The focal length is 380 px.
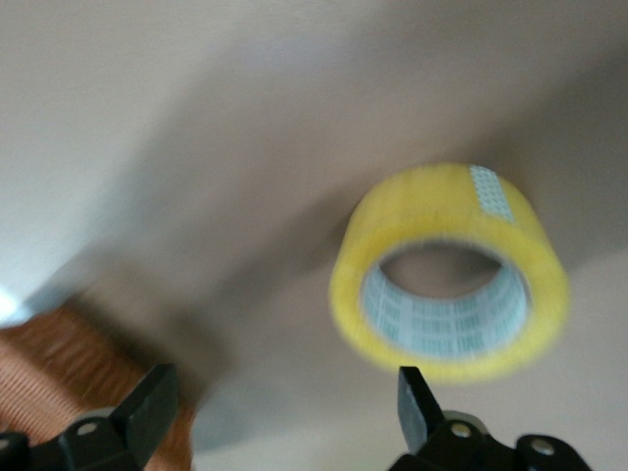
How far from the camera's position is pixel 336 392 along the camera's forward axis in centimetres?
32.0

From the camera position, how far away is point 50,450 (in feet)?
0.338

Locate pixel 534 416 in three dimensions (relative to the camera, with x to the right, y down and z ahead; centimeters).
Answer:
(16.2, 13.4, 28.0)

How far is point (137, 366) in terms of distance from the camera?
0.348 meters

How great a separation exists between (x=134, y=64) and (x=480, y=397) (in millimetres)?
326

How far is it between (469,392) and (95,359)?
0.304 m

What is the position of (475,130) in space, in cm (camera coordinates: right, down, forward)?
(7.9, -5.4, 18.9)

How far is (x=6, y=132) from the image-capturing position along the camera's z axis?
0.894ft

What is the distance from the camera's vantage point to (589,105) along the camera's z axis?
0.170 meters

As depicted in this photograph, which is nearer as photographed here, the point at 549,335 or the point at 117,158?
the point at 549,335

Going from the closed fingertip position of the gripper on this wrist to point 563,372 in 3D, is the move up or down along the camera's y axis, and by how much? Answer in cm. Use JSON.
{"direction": "down", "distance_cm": 3.1}

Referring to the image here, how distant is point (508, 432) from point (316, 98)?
287mm

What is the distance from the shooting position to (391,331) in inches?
8.47

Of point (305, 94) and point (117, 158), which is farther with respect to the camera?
point (117, 158)

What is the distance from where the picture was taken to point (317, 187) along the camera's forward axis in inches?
9.05

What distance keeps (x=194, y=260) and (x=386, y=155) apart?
166 millimetres

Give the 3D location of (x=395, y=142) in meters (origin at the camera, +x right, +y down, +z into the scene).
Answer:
(0.042, -0.050, 0.202)

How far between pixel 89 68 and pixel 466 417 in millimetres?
266

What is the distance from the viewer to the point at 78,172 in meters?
0.273

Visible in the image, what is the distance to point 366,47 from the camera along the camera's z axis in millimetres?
181

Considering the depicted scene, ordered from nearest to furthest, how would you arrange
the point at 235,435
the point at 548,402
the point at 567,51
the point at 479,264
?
the point at 567,51 < the point at 479,264 < the point at 548,402 < the point at 235,435

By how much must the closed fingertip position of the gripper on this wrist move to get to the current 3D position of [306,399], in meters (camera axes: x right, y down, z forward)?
(0.002, 0.085, 0.173)

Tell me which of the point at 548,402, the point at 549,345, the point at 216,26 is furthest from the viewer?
the point at 548,402

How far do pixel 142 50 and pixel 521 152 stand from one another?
0.696 feet

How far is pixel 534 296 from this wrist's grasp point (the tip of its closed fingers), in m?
0.114

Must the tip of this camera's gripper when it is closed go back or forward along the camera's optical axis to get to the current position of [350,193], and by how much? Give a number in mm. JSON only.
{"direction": "forward", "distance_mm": 62}

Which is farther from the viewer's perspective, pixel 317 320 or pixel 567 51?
pixel 317 320
